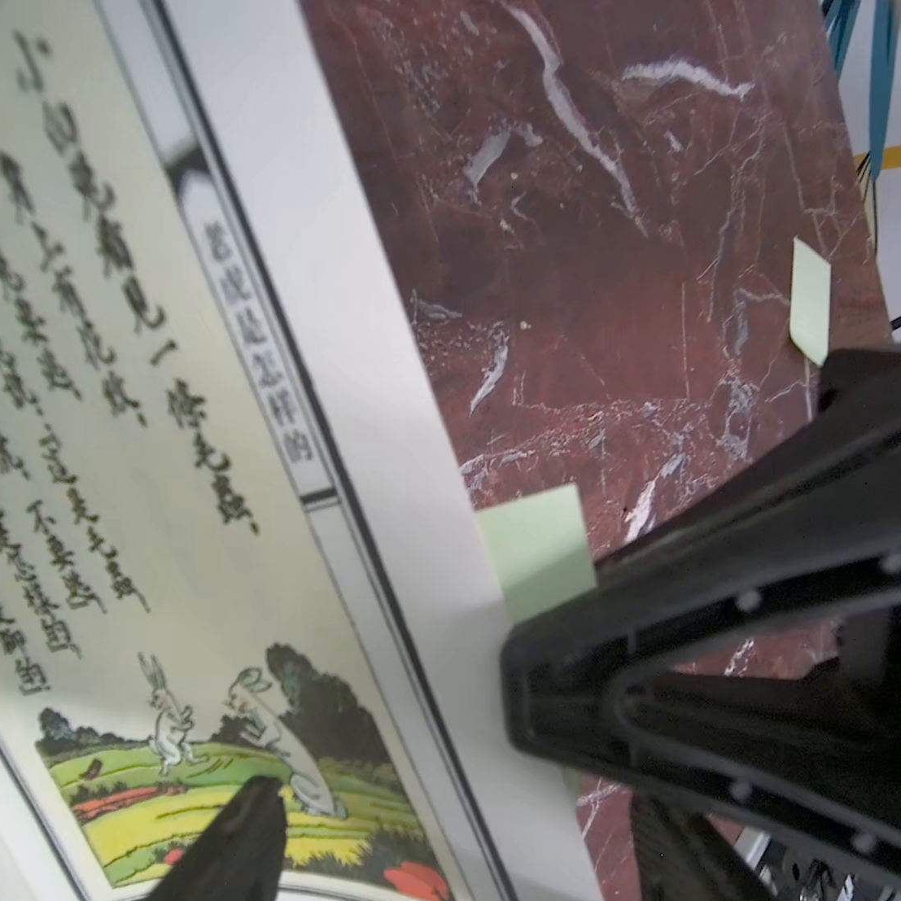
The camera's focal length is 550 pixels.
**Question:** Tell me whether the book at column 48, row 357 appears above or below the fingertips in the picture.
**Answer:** above

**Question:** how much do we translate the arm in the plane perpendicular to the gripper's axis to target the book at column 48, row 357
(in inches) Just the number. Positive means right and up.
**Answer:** (-2.2, +2.7)

